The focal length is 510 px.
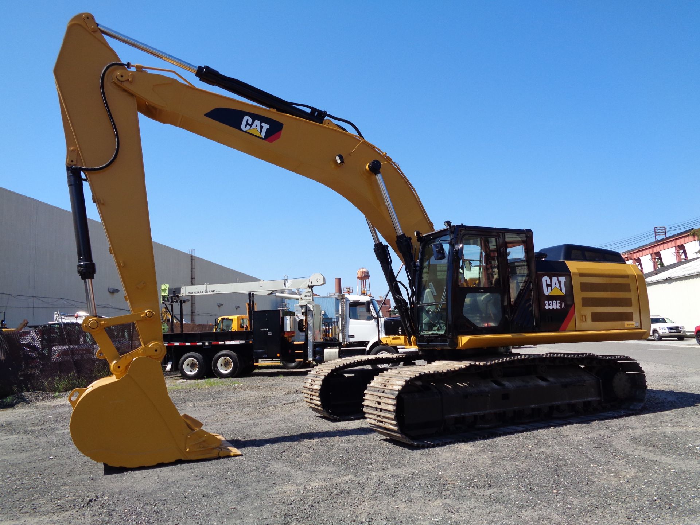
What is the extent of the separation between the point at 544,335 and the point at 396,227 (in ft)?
9.42

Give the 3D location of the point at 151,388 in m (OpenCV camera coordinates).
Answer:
(-2.21, 1.40, 5.73)

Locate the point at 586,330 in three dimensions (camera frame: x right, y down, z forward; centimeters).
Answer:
(393, 114, 854)

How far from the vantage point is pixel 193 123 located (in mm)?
6898

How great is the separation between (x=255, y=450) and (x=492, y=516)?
323cm

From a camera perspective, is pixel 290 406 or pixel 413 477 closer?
pixel 413 477

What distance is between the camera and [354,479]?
5246 mm

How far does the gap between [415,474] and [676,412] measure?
18.6 feet

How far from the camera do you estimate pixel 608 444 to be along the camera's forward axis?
647cm

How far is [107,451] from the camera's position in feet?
17.9

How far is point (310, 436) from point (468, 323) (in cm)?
277

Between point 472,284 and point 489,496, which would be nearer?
point 489,496

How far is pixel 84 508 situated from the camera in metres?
4.57

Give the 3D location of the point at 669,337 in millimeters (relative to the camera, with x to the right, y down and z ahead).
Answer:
(20515, 4828, 32906)

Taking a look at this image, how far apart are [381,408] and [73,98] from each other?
5.39 meters

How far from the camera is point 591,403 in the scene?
341 inches

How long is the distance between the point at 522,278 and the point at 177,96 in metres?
5.72

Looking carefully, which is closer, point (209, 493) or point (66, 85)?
point (209, 493)

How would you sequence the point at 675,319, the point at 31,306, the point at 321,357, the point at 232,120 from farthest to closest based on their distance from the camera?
the point at 675,319
the point at 31,306
the point at 321,357
the point at 232,120

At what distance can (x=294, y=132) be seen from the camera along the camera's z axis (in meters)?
7.48

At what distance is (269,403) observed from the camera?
1041cm

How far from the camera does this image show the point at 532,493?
4.71m

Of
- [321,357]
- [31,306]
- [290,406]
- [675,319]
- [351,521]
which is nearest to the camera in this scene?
[351,521]
